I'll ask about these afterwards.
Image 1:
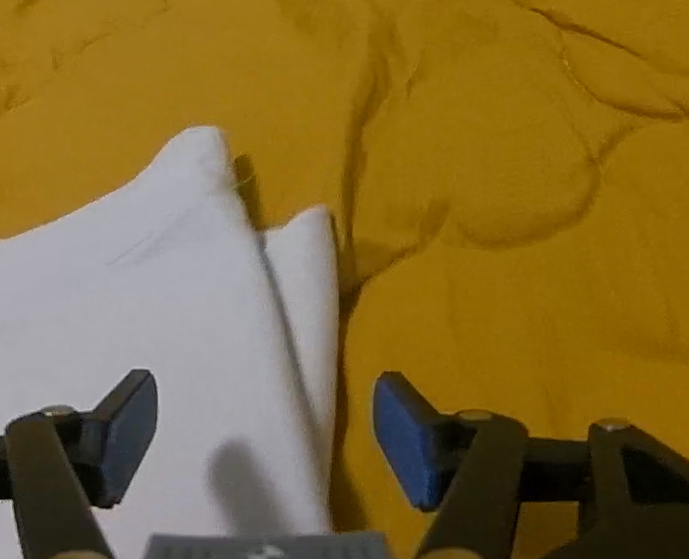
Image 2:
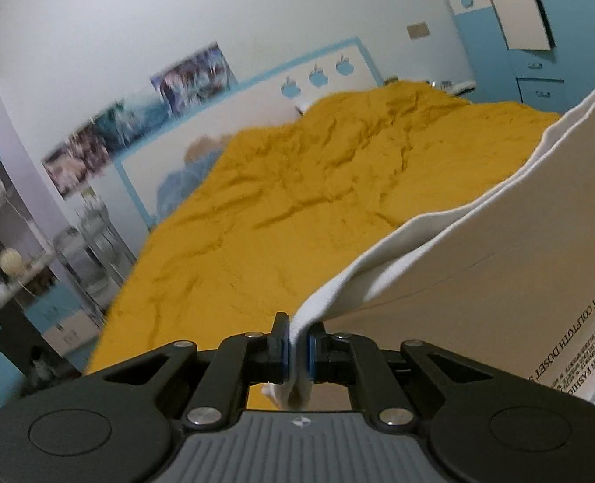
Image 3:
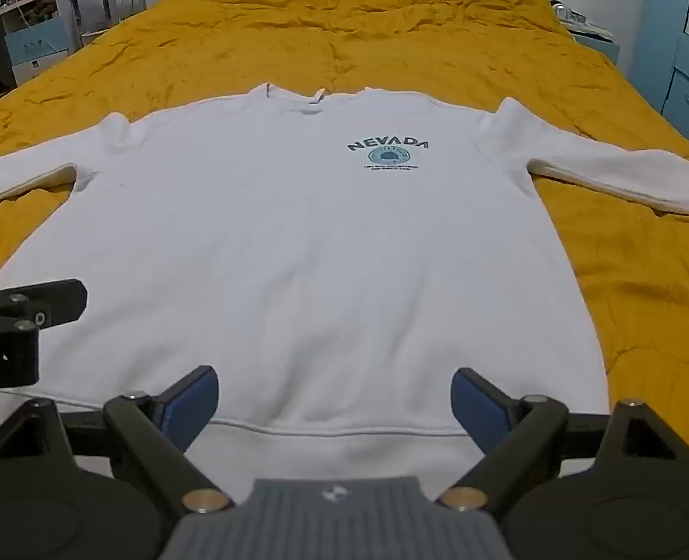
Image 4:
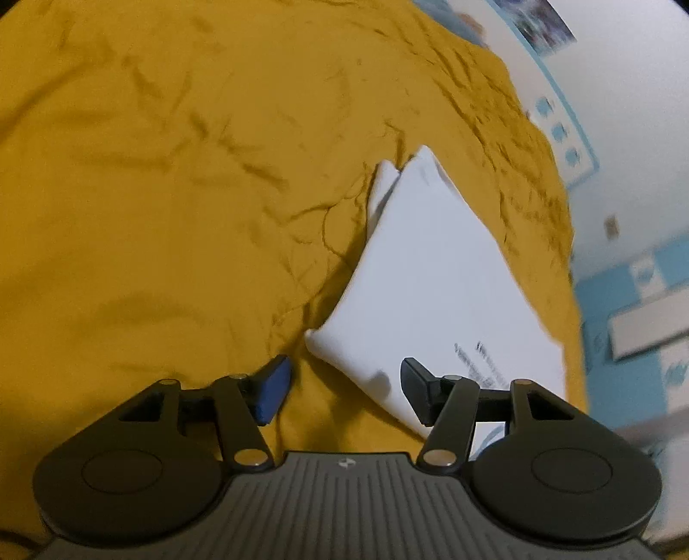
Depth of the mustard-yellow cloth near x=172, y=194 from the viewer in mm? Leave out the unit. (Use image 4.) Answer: 148
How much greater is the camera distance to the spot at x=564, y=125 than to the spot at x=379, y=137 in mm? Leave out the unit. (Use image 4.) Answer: 977
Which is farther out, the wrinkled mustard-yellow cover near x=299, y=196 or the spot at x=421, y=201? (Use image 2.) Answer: wrinkled mustard-yellow cover near x=299, y=196
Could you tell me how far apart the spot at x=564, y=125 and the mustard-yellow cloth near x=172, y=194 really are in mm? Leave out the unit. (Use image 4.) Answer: 1978
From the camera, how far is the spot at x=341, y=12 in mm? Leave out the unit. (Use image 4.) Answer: 480
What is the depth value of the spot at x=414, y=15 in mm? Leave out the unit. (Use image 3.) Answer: 1045
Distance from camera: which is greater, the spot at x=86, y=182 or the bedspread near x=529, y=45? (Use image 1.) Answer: spot at x=86, y=182
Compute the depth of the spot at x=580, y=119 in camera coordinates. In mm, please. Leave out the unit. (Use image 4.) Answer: 1274
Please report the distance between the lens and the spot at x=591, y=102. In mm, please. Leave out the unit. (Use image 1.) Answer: 238
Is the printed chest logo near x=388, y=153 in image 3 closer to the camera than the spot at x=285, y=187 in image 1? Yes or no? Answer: No.
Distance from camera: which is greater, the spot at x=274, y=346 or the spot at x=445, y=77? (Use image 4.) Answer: spot at x=445, y=77
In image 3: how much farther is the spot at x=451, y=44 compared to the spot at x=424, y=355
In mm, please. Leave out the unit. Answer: 614
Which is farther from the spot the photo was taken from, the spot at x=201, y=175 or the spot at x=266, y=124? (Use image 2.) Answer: spot at x=266, y=124
